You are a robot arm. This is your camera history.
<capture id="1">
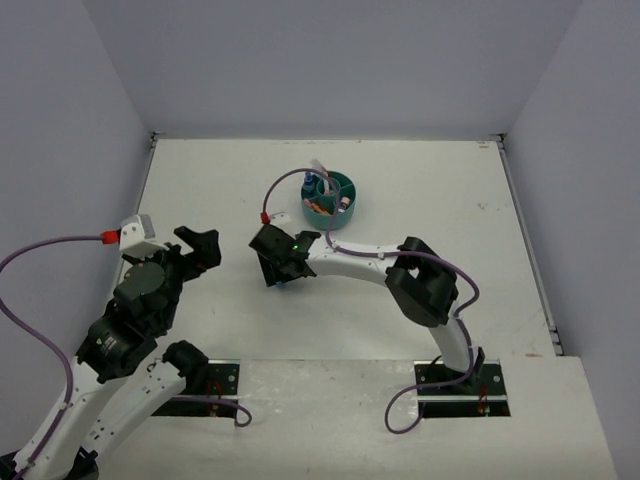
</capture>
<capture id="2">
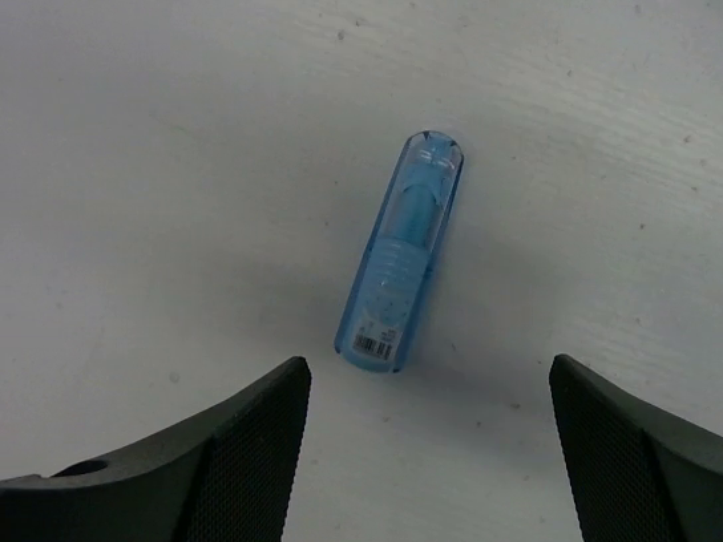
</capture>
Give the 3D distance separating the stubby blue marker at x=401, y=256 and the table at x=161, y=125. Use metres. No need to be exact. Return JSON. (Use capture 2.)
{"answer_m": 0.10}
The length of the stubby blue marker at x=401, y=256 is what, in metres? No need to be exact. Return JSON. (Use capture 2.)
{"answer_m": 0.08}
